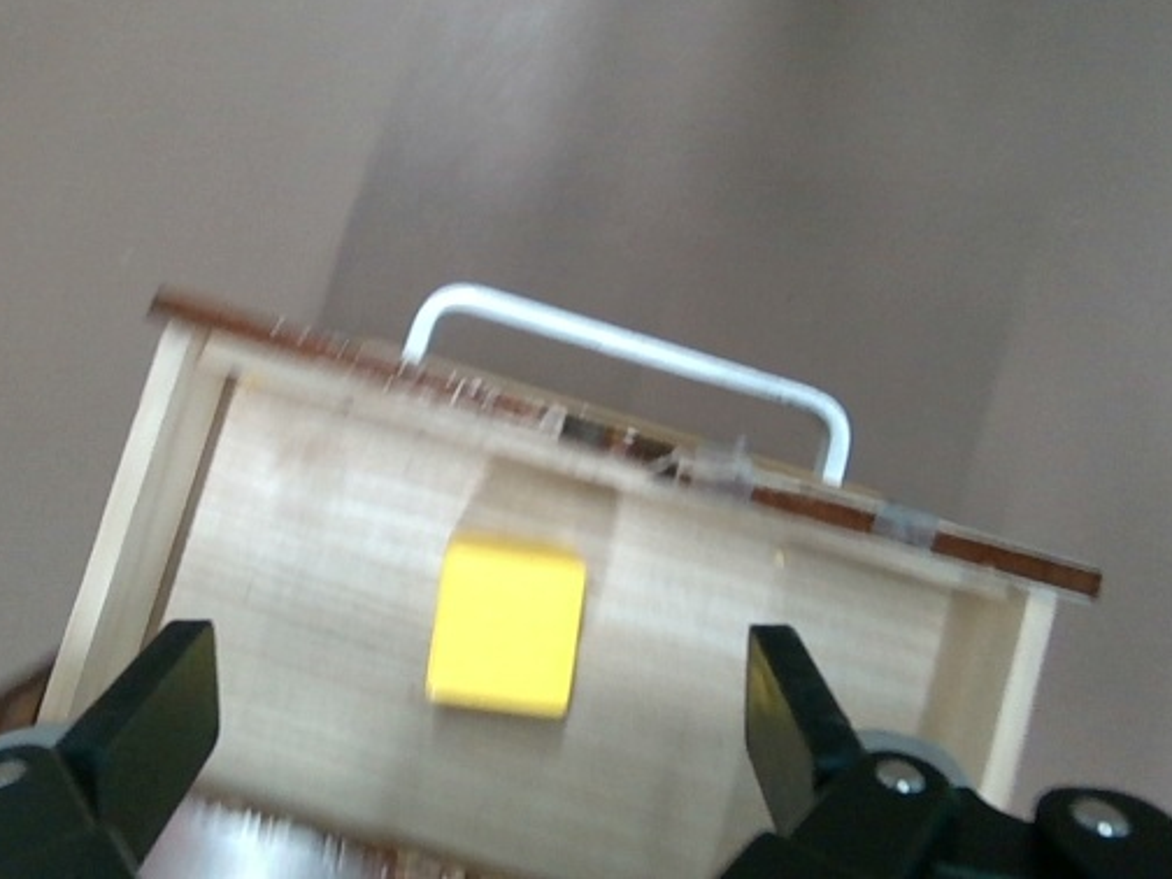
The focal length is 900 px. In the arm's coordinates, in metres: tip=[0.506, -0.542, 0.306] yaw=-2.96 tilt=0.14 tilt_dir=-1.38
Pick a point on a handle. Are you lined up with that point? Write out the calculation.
Handle: at (838, 449)
Going straight down, the gripper lands at: (514, 514)
Offset right in the picture ≈ 0.128 m
Offset up in the picture ≈ 0.023 m
Picture right, in the arm's axes = (cos(yaw), sin(yaw)) = (cos(-2.96), sin(-2.96)) = (-0.984, -0.181)
Picture up, in the arm's axes = (-sin(yaw), cos(yaw)) = (0.181, -0.984)
Move = offset right × picture right + offset up × picture up = 0.128 × (-0.984, -0.181) + 0.023 × (0.181, -0.984) = (-0.122, -0.046) m
New position = tip + move = (0.506, -0.542) + (-0.122, -0.046) = (0.384, -0.588) m
Distance to move = √((-0.122)² + (-0.046)²) = 0.130 m
Lined up (within 0.02 m)? 0.130 ≥ 0.02, so no
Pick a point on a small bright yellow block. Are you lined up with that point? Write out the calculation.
Small bright yellow block: at (508, 624)
Going straight down, the gripper lands at: (514, 514)
Offset right in the picture ≈ -0.001 m
Offset up in the picture ≈ -0.033 m
Picture right, in the arm's axes = (cos(yaw), sin(yaw)) = (cos(-2.96), sin(-2.96)) = (-0.984, -0.181)
Picture up, in the arm's axes = (-sin(yaw), cos(yaw)) = (0.181, -0.984)
Move = offset right × picture right + offset up × picture up = -0.001 × (-0.984, -0.181) + (-0.033) × (0.181, -0.984) = (-0.005, 0.033) m
New position = tip + move = (0.506, -0.542) + (-0.005, 0.033) = (0.501, -0.509) m
Distance to move = √((-0.005)² + 0.033²) = 0.033 m
Lined up (within 0.02 m)? 0.033 ≥ 0.02, so no
